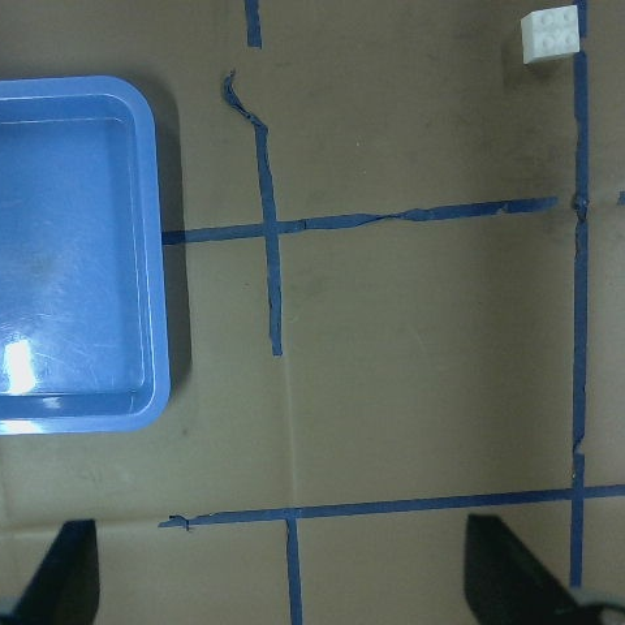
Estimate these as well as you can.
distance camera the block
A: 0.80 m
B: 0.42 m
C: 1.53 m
B
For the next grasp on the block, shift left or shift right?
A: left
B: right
B
